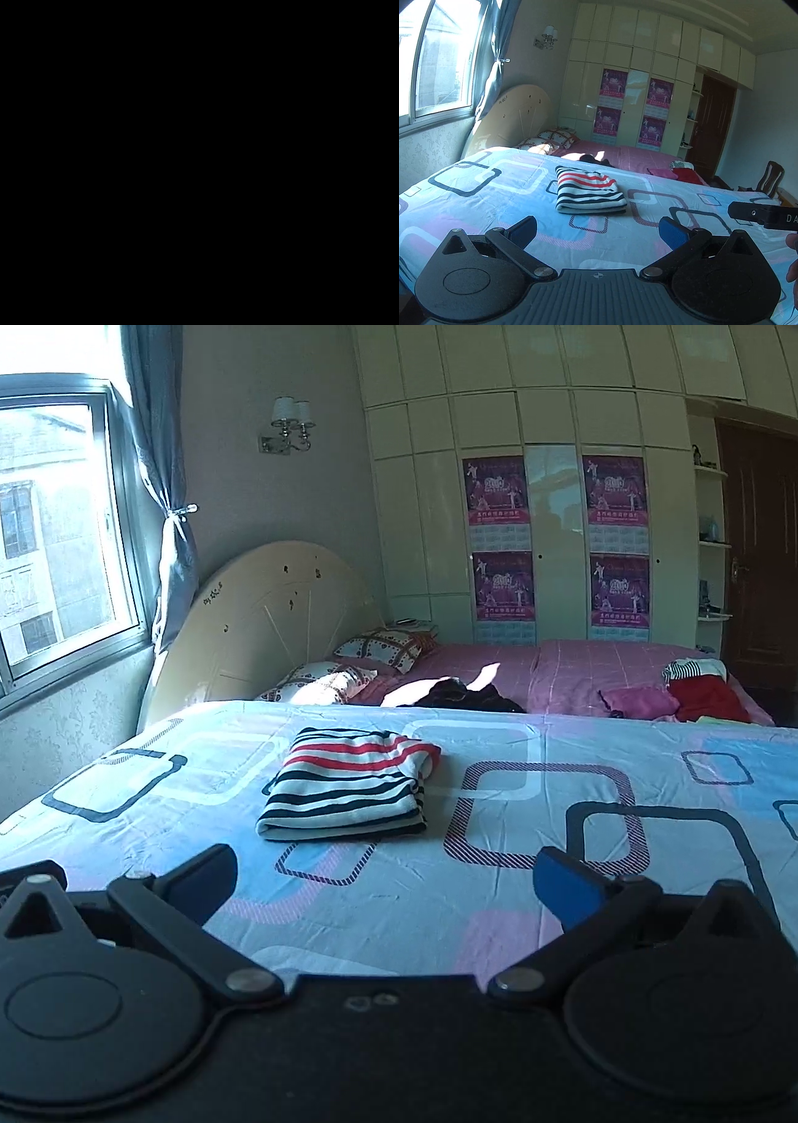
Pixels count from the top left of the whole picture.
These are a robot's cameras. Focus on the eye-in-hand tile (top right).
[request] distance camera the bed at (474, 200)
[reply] In this image, the depth of the bed at (474, 200) is roughly 49.0cm.
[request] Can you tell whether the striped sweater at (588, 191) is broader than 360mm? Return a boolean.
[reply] False
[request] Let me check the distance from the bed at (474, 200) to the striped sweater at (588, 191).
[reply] The bed at (474, 200) and the striped sweater at (588, 191) are 37.8cm apart.
